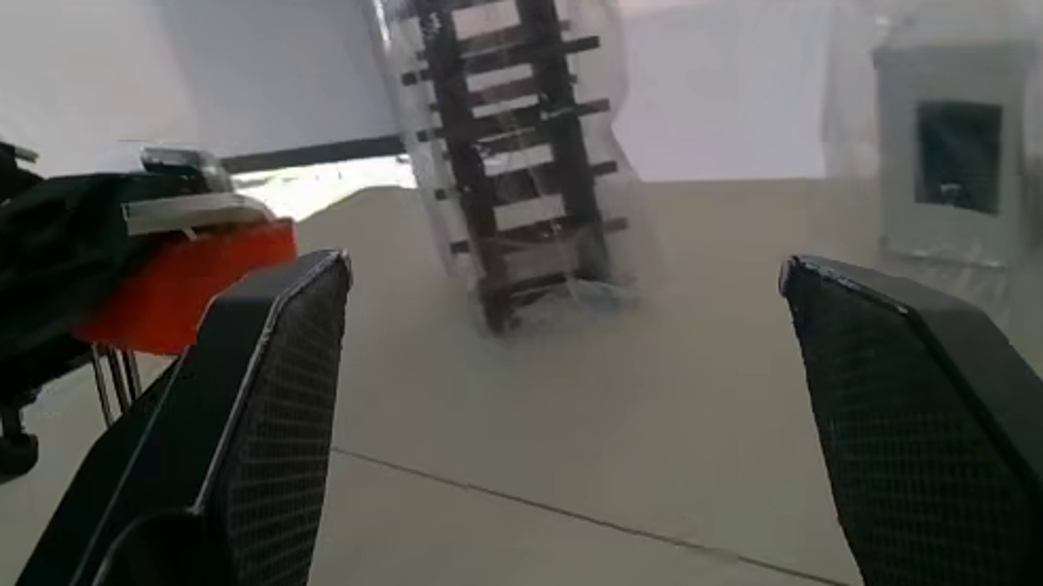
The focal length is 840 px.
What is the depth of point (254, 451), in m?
0.067
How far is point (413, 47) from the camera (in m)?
0.531
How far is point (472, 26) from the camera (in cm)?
50.2
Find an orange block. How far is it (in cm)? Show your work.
Location: (159, 305)
Edges: (115, 346), (259, 225)
Size in pixels = √((259 - 115)² + (346 - 225)²) = 188 px
True size ≈ 3.7 cm
Depth = focal length × true size / size in pixels = 840 × 3.7 / 188 = 16.5 cm
